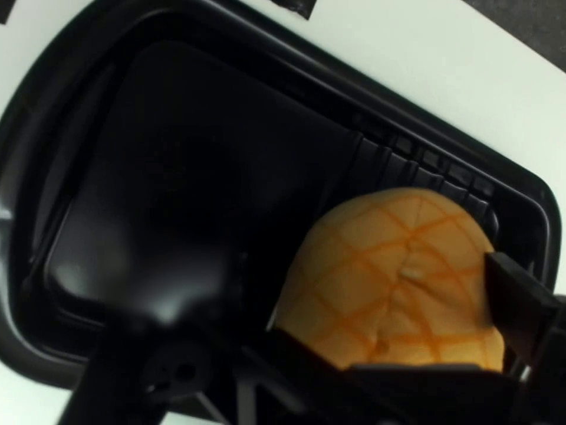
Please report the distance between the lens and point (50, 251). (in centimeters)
17.2
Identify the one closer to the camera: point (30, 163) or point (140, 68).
point (30, 163)
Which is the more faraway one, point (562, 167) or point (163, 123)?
point (562, 167)
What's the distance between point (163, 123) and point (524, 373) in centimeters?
21.4
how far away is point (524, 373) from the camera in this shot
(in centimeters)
22.1
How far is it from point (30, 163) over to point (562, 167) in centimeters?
26.7
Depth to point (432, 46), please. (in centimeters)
21.5
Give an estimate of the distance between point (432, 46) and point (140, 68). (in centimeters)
14.0
